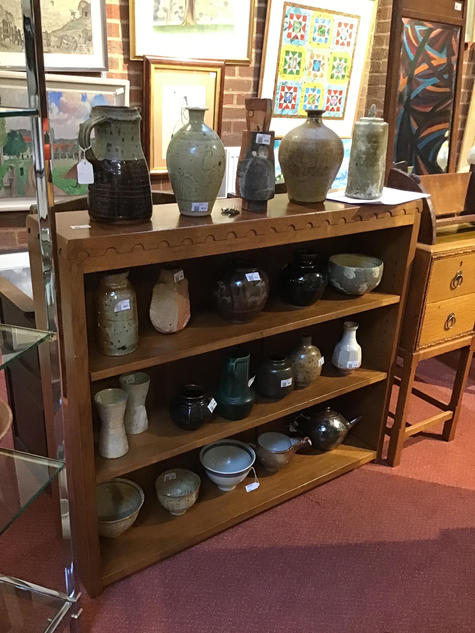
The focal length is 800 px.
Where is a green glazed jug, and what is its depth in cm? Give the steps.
Location: (235, 386)
Endpoints: (233, 419), (237, 347)
Apparent size = √((237 − 233)² + (419 − 347)²) = 72 px
Actual size ≈ 20.2 cm
Depth = focal length × actual size ÷ apparent size = 800 × 20.2 ÷ 72 = 224.4 cm
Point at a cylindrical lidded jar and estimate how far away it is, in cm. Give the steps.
Location: (368, 157)
Endpoints: (363, 199), (373, 104)
Apparent size = √((373 − 363)² + (199 − 104)²) = 96 px
Actual size ≈ 26.9 cm
Depth = focal length × actual size ÷ apparent size = 800 × 26.9 ÷ 96 = 224.2 cm
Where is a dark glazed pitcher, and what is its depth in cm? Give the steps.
Location: (116, 165)
Endpoints: (109, 105), (124, 222)
Apparent size = √((124 − 109)² + (222 − 105)²) = 118 px
Actual size ≈ 27.6 cm
Depth = focal length × actual size ÷ apparent size = 800 × 27.6 ÷ 118 = 187.1 cm
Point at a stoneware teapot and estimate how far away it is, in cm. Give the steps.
Location: (323, 427)
Endpoints: (293, 424), (349, 430)
Apparent size = √((349 − 293)² + (430 − 424)²) = 56 px
Actual size ≈ 18.1 cm
Depth = focal length × actual size ÷ apparent size = 800 × 18.1 ÷ 56 = 258.6 cm
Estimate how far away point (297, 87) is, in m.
3.260
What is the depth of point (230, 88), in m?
3.104
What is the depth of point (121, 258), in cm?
186.4
